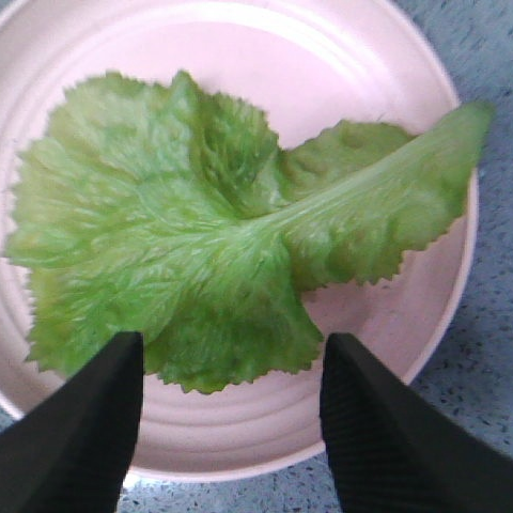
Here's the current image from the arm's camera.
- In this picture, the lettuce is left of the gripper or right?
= left
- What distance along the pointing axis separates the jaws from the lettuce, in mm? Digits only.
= 76
